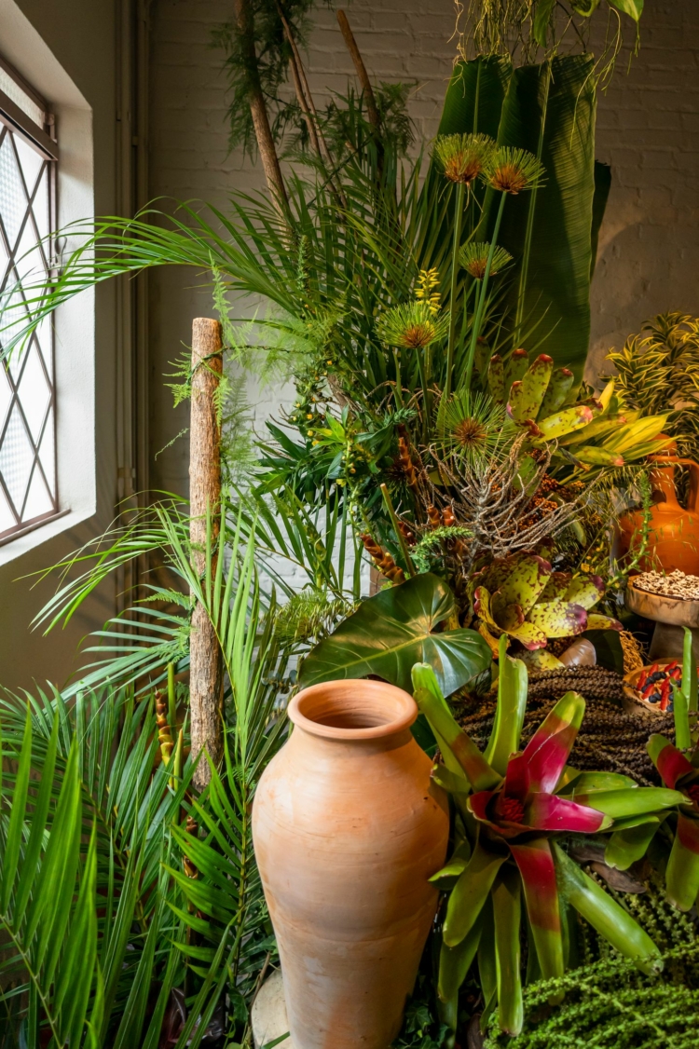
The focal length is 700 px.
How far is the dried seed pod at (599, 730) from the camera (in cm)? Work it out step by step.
Opposite edges: (483, 694), (673, 738)
Real size ~ 28.5 cm
Size in the image = sqrt((673 - 483)**2 + (738 - 694)**2) = 195 px
Depth = focal length * real size / size in the image = 700 * 28.5 / 195 = 102.3 cm
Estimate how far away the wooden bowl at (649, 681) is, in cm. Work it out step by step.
Opposite edges: (623, 679), (681, 679)
Real size ~ 9.9 cm
Size in the image = 681 - 623 = 58 px
Depth = focal length * real size / size in the image = 700 * 9.9 / 58 = 119.5 cm
